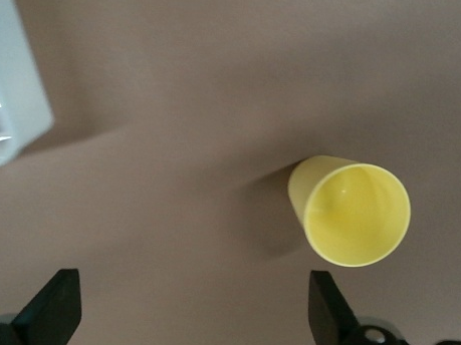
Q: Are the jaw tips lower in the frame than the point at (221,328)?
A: no
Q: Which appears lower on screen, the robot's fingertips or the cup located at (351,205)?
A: the robot's fingertips
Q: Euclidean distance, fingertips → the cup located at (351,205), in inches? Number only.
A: 8.4
